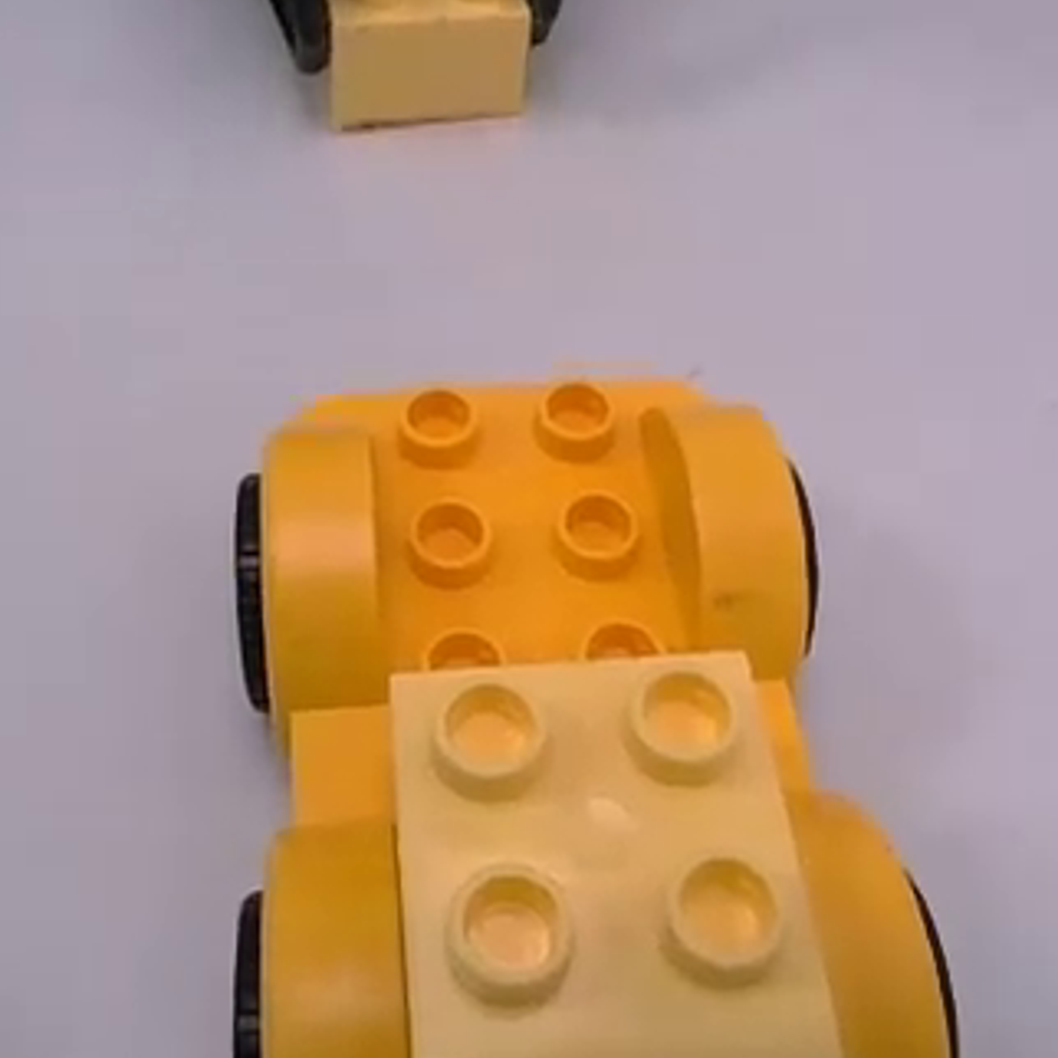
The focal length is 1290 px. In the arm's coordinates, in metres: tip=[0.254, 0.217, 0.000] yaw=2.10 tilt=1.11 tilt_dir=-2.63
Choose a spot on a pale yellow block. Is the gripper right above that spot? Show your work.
Pale yellow block: pixel (619, 997)
Spot straight below the gripper: (460, 963)
Error right in the picture ≈ 0.012 m
Error up in the picture ≈ -0.001 m
Picture right, in the arm's axes = (cos(yaw), sin(yaw)) = (cos(2.10), sin(2.10)) = (-0.505, 0.863)
Picture up, in the arm's axes = (-sin(yaw), cos(yaw)) = (-0.863, -0.505)
Move = error right × picture right + error up × picture up = 0.012 × (-0.505, 0.863) + (-0.001) × (-0.863, -0.505) = (-0.005, 0.011) m
Goal = tip + move = (0.254, 0.217) + (-0.005, 0.011) = (0.249, 0.228) m
Distance to move = √((-0.005)² + 0.011²) = 0.012 m
Lined up (within 0.02 m)? 0.012 < 0.02, so yes
